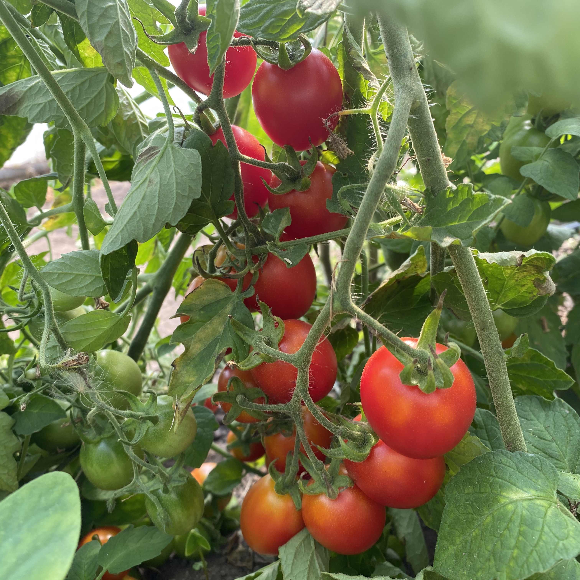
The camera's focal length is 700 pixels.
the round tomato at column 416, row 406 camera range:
30.8 cm
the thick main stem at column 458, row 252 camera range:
32.4 cm
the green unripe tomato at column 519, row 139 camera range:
48.3 cm
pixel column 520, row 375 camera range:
40.2 cm
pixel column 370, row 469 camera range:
35.4 cm
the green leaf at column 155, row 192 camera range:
32.7 cm
